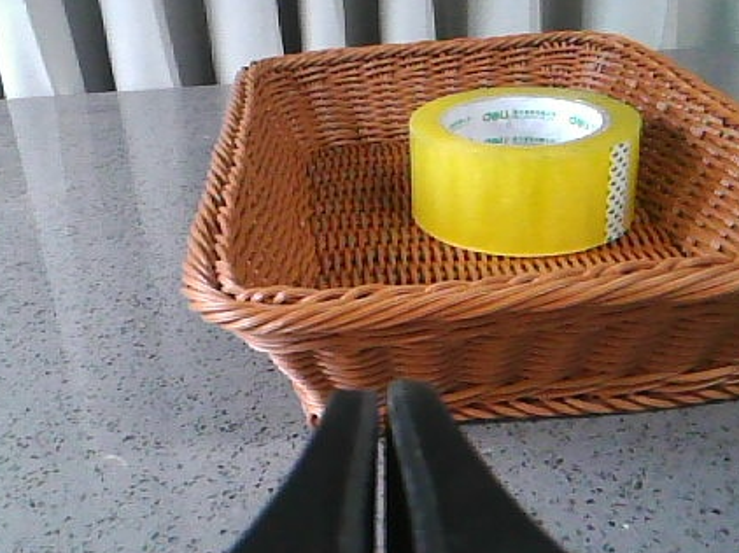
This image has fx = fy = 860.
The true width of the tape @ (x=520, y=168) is 107 mm.
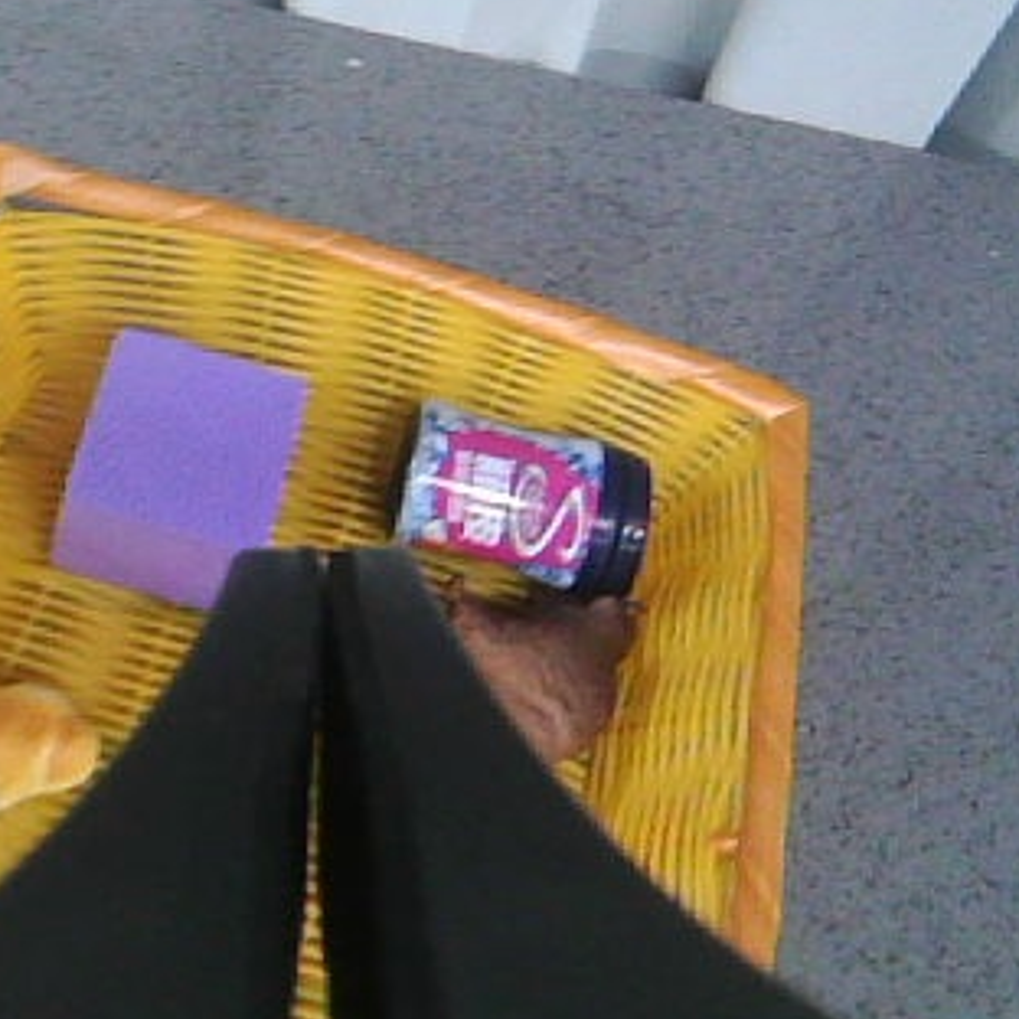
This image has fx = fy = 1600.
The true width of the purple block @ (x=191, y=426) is 60 mm.
